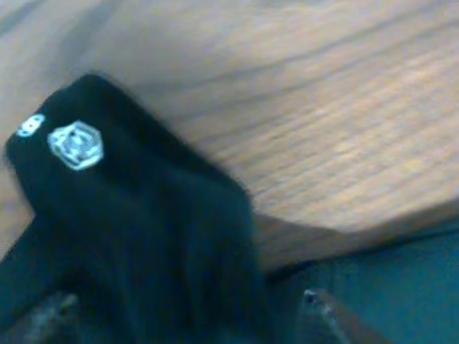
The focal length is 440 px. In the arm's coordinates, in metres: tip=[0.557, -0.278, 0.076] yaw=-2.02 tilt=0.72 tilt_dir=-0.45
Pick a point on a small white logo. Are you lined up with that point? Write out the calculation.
Small white logo: at (75, 143)
Going straight down, the gripper lands at: (186, 299)
Offset right in the picture ≈ -0.044 m
Offset up in the picture ≈ 0.057 m
Picture right, in the arm's axes = (cos(yaw), sin(yaw)) = (cos(-2.02), sin(-2.02)) = (-0.434, -0.901)
Picture up, in the arm's axes = (-sin(yaw), cos(yaw)) = (0.901, -0.434)
Move = offset right × picture right + offset up × picture up = -0.044 × (-0.434, -0.901) + 0.057 × (0.901, -0.434) = (0.070, 0.015) m
Target = tip + move = (0.557, -0.278) + (0.070, 0.015) = (0.627, -0.263) m
Length of the move = √(0.070² + 0.015²) = 0.072 m
Lined up (within 0.02 m)? 0.072 ≥ 0.02, so no
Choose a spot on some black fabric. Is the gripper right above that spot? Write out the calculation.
Black fabric: at (135, 240)
Going straight down, the gripper lands at: (186, 299)
Offset right in the picture ≈ -0.018 m
Offset up in the picture ≈ 0.020 m
Picture right, in the arm's axes = (cos(yaw), sin(yaw)) = (cos(-2.02), sin(-2.02)) = (-0.434, -0.901)
Picture up, in the arm's axes = (-sin(yaw), cos(yaw)) = (0.901, -0.434)
Move = offset right × picture right + offset up × picture up = -0.018 × (-0.434, -0.901) + 0.020 × (0.901, -0.434) = (0.026, 0.008) m
Target = tip + move = (0.557, -0.278) + (0.026, 0.008) = (0.583, -0.270) m
Length of the move = √(0.026² + 0.008²) = 0.027 m
Lined up (within 0.02 m)? 0.027 ≥ 0.02, so no
